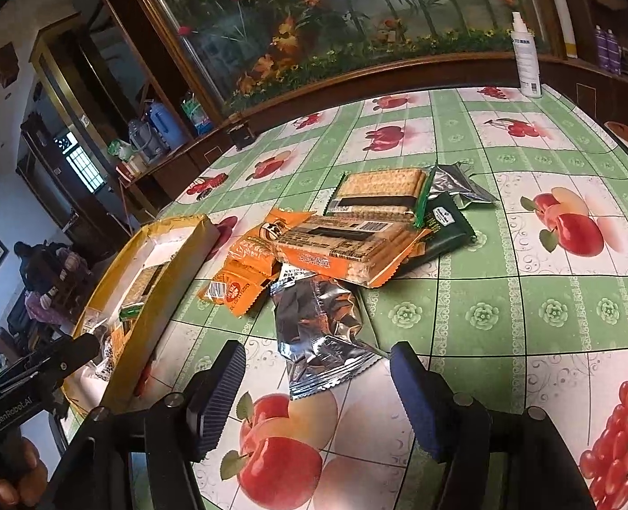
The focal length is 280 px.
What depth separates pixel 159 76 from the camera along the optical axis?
1207 millimetres

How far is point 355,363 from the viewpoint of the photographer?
151mm

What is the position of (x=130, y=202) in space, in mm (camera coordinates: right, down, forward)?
(-1607, -491, 2002)

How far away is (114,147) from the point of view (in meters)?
1.560

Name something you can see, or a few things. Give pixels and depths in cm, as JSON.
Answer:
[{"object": "dark-green pouch", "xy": [443, 229], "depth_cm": 18.3}, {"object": "table", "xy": [532, 305], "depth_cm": 13.4}]

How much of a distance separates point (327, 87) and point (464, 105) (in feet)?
2.987

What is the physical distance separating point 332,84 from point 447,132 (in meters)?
0.977

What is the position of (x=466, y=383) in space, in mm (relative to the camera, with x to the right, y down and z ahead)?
(85, 70, 124)

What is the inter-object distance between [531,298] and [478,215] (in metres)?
0.090

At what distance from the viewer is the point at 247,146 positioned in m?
0.647

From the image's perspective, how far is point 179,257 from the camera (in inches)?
11.35

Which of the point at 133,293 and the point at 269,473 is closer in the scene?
the point at 269,473

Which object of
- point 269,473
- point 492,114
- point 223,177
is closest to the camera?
point 269,473

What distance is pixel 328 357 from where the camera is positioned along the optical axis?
153 mm

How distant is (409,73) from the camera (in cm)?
93.7

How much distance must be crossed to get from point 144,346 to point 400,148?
15.10 inches

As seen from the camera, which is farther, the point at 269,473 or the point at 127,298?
the point at 127,298

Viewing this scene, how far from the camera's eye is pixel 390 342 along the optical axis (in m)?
0.163
